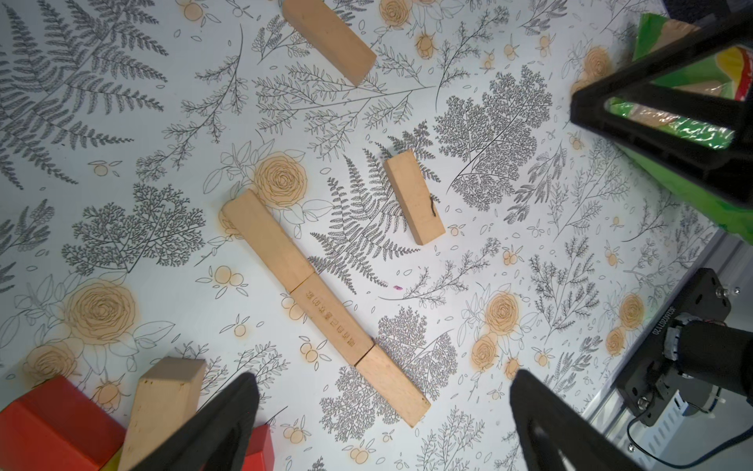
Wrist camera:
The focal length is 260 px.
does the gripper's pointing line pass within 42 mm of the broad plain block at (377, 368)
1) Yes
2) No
2)
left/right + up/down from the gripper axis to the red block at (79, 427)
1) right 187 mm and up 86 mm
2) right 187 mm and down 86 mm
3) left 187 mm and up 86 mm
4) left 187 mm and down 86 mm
4)
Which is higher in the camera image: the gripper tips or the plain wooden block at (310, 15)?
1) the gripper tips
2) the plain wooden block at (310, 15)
2)
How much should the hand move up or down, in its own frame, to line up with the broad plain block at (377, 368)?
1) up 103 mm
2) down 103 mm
2)
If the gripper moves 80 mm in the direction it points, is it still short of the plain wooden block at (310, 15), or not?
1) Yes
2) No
1)
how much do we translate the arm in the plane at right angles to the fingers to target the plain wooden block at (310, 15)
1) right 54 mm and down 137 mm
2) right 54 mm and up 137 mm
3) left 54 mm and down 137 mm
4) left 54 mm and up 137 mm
4)
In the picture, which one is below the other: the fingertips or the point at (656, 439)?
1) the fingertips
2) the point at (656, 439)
2)
